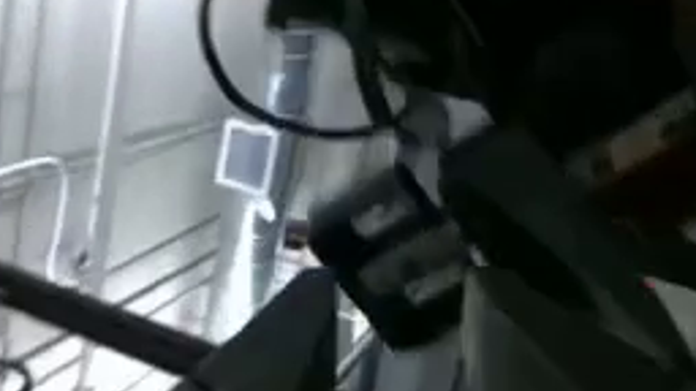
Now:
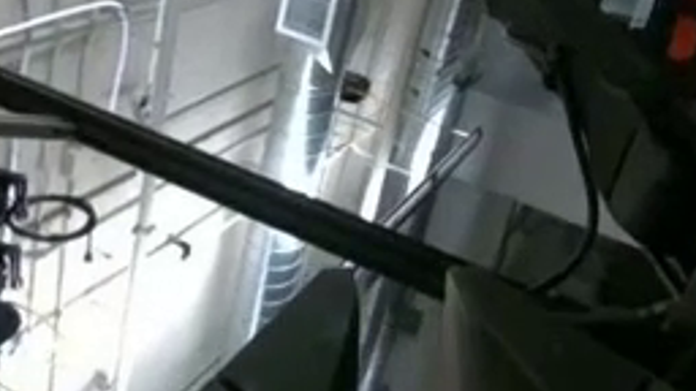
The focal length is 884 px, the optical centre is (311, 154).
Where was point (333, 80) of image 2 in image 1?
[274, 227]
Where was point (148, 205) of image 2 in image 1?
[88, 364]
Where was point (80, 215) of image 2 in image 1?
[16, 379]
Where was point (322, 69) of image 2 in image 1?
[262, 218]
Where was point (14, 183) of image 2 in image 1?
out of view
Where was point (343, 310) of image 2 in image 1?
on the gripper
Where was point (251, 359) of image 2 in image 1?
on the gripper
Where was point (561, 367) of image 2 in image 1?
on the gripper
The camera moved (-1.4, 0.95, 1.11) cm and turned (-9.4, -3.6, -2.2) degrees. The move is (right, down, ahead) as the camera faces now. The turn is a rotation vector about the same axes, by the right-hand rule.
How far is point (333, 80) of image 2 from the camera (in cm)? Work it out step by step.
Match in image 1: (274, 227)
Lens distortion: small
Without the rotation = (274, 227) rotated by (9.4, 3.6, 2.2) degrees = (330, 81)
Shift in x = 330 - 333 = -3 px, too small to triangulate
Depth ~ 475.3 cm
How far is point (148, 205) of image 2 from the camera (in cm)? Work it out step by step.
Match in image 1: (88, 364)
Lens distortion: small
Without the rotation = (88, 364) rotated by (9.4, 3.6, 2.2) degrees = (146, 206)
Shift in x = 146 - 148 = -2 px, too small to triangulate
Depth ~ 387.2 cm
